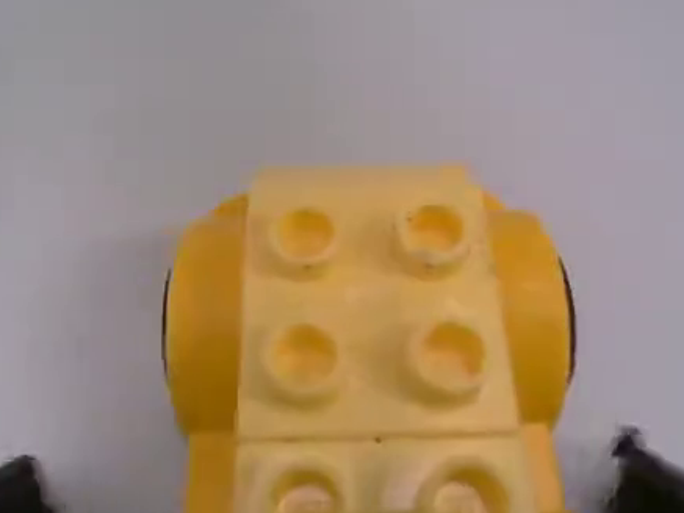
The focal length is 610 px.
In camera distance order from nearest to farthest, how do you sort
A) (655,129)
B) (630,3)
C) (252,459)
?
1. (252,459)
2. (655,129)
3. (630,3)

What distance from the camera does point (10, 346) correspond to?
0.376 feet

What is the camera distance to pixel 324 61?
0.15 metres

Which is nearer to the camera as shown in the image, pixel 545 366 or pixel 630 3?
pixel 545 366

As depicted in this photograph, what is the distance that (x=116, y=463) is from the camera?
10.4 cm

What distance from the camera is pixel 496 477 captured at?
2.46 inches

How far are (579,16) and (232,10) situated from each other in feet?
0.30

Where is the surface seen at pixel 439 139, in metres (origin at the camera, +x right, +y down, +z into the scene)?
(0.022, -0.027, 0.141)

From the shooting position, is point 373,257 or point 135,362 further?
point 135,362

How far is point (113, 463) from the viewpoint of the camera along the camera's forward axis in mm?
104

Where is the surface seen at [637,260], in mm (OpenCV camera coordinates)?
(60, 1, 126)

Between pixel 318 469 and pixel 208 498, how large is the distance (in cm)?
2.4

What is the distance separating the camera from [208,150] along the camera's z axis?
0.455ft

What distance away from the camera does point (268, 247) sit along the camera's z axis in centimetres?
7.6

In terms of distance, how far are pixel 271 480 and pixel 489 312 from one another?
3.1cm

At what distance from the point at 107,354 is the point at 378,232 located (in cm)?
6.4

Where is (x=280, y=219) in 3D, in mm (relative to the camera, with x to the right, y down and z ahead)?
(-8, -5, 78)

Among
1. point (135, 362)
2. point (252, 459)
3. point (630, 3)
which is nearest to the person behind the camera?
point (252, 459)

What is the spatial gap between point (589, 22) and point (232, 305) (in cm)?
13.1

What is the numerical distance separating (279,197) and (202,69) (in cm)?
8.5

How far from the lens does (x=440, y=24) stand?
0.16 metres

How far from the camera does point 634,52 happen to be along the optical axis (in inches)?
6.17

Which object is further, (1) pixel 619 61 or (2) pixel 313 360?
(1) pixel 619 61
